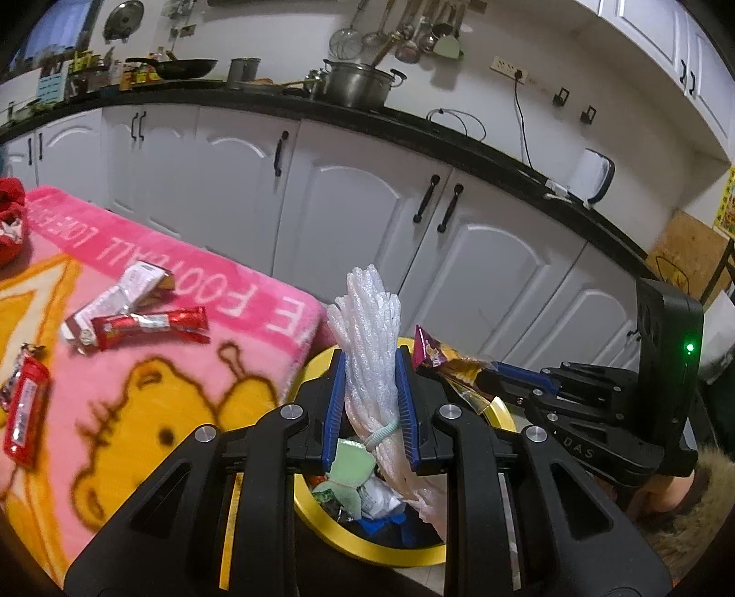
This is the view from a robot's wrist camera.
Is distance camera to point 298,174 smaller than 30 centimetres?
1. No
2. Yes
1.
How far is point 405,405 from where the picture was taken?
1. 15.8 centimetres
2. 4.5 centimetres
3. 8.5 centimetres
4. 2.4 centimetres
3.
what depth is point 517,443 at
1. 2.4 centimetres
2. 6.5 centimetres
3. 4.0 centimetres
2.
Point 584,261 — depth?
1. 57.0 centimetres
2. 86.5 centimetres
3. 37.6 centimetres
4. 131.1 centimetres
1.
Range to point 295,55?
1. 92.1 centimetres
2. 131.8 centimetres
1.
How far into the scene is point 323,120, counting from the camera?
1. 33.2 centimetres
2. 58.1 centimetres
2.
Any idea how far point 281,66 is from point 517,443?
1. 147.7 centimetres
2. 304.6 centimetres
1.
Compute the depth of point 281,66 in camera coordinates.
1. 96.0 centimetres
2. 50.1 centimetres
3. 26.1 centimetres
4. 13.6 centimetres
1.
